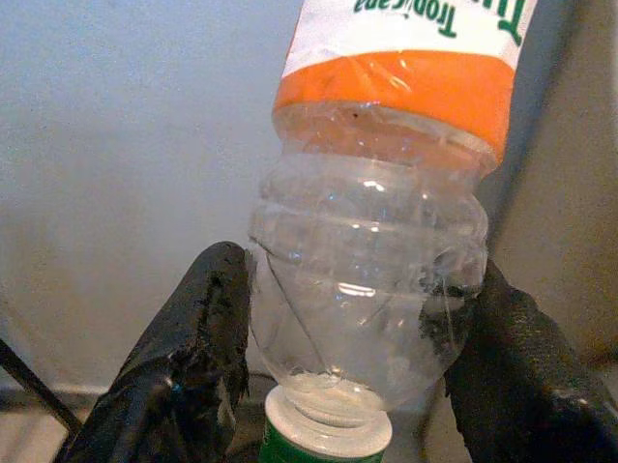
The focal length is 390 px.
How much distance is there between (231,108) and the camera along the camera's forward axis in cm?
37.6

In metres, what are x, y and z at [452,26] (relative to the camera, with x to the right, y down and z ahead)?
(0.023, -0.033, 0.063)

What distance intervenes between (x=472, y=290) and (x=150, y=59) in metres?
0.370

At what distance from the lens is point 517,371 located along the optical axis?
2.49 inches

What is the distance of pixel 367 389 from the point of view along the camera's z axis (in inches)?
3.30

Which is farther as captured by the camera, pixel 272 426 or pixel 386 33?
pixel 272 426

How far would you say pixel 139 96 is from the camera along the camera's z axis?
0.376 metres

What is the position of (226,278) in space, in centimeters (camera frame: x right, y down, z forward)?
(-1.7, 1.0, 8.1)

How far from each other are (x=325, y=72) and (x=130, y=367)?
58 millimetres

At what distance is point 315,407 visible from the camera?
8.8cm

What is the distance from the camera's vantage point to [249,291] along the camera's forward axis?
0.288ft

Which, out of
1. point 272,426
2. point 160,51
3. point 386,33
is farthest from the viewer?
point 160,51

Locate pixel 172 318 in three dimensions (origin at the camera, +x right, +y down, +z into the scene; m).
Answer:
(-0.023, 0.015, 0.067)

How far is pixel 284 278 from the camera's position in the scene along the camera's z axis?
0.079 m

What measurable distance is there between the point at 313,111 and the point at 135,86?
0.361 meters

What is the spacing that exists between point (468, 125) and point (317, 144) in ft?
0.088

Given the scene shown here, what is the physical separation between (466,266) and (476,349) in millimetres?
17

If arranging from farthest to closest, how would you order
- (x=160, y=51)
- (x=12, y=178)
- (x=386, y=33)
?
1. (x=12, y=178)
2. (x=160, y=51)
3. (x=386, y=33)

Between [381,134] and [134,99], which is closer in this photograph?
[381,134]

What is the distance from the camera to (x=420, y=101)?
0.063m

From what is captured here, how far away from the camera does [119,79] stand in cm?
36.7

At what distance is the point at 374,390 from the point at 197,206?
406 mm

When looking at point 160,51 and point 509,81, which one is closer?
point 509,81
